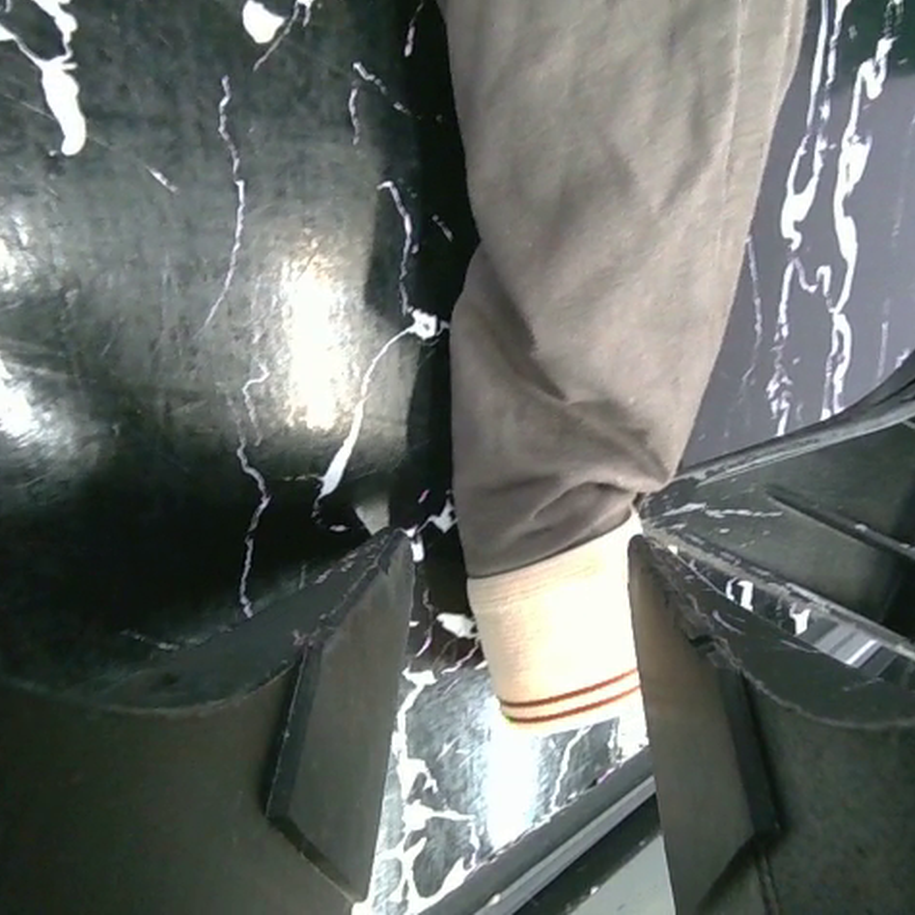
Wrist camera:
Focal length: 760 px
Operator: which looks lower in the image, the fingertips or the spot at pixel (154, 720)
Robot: The spot at pixel (154, 720) is lower in the image.
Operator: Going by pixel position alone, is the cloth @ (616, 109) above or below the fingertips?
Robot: In the photo, the cloth @ (616, 109) is above the fingertips.
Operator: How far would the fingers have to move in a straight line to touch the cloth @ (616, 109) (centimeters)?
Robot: 8.5 centimeters from the fingertips.
